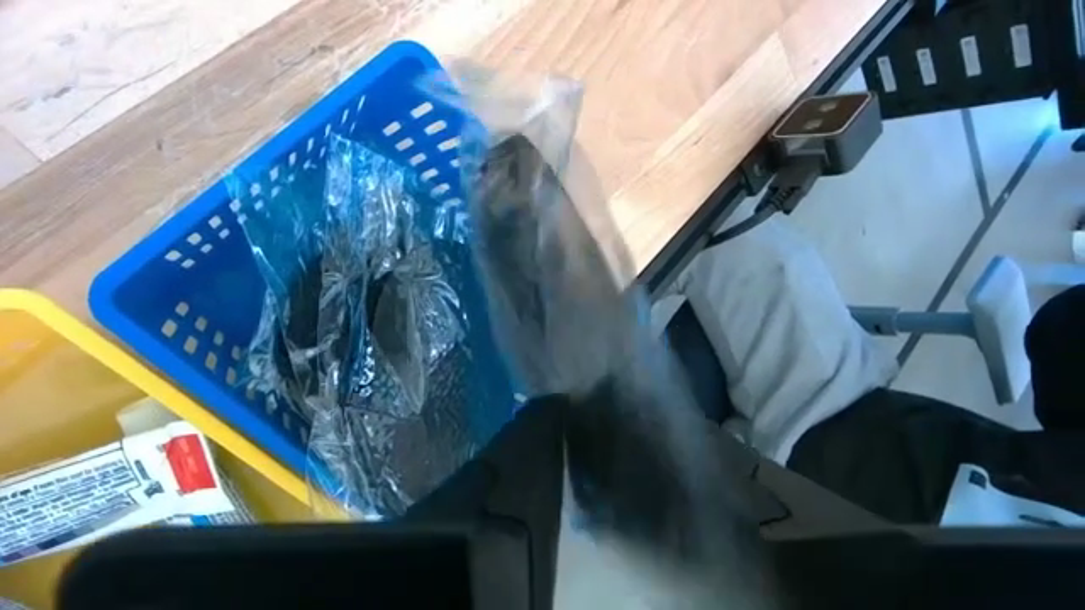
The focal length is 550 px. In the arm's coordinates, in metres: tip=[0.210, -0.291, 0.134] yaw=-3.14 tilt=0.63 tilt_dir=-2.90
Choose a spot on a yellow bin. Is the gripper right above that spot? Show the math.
Yellow bin: pixel (50, 354)
Spot straight below the gripper: (441, 331)
Offset right in the picture ~ -0.102 m
Offset up in the picture ~ -0.007 m
Picture right, in the arm's axes = (cos(yaw), sin(yaw)) = (cos(-3.14), sin(-3.14)) = (-1.000, -0.002)
Picture up, in the arm's axes = (-sin(yaw), cos(yaw)) = (0.002, -1.000)
Move = offset right * picture right + offset up * picture up = -0.102 * (-1.000, -0.002) + (-0.007) * (0.002, -1.000) = (0.102, 0.007) m
New position = tip + move = (0.210, -0.291) + (0.102, 0.007) = (0.312, -0.284) m
Length of the move = sqrt(0.102**2 + 0.007**2) = 0.102 m
Lined up (within 0.02 m)? 0.102 >= 0.02, so no
